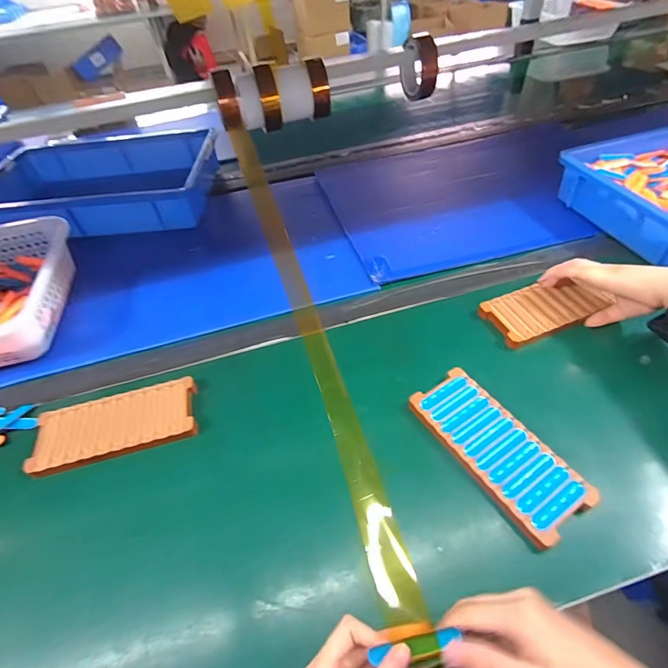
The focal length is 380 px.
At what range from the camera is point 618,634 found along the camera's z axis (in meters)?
0.808

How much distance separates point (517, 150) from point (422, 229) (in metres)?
0.325

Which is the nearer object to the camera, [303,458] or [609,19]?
[303,458]

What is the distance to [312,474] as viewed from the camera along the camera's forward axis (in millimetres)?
394

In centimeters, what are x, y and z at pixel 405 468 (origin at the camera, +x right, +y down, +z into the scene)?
(7.0, 13.0, 37.2)

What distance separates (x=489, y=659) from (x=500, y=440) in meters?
0.193

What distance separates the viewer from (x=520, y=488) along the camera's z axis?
0.352 metres

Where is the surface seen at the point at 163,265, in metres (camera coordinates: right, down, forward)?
(-0.276, -0.110, 0.622)

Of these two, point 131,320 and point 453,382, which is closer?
point 453,382

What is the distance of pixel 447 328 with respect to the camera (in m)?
0.502

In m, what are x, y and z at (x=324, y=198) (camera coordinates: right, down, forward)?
(-0.019, -0.259, 0.733)

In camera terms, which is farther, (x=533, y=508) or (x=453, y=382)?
(x=453, y=382)

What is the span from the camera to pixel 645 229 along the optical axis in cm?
53.0

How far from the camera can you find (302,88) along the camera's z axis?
655 millimetres

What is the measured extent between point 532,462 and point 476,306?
21.8 cm

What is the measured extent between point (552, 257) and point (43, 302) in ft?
2.367

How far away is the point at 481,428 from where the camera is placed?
1.282 feet

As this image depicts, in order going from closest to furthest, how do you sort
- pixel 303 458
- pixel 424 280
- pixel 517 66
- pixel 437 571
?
pixel 437 571 < pixel 303 458 < pixel 424 280 < pixel 517 66

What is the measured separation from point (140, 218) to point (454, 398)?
59.9 centimetres

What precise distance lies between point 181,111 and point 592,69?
1444mm

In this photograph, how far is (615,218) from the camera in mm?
568

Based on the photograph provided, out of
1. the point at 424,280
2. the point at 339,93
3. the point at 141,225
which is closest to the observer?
the point at 424,280

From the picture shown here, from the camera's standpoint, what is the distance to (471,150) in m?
0.784
